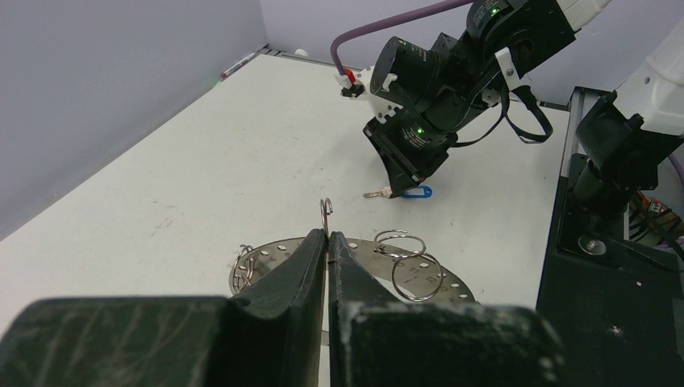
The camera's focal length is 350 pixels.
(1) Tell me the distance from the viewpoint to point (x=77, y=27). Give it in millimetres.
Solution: 554 millimetres.
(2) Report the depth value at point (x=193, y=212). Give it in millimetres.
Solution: 528 millimetres.
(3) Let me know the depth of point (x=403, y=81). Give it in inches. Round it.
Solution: 13 inches.
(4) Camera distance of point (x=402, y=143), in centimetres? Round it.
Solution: 42 centimetres.
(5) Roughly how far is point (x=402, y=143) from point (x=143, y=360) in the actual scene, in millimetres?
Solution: 406 millimetres.
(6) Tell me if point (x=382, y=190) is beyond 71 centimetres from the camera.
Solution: Nope.
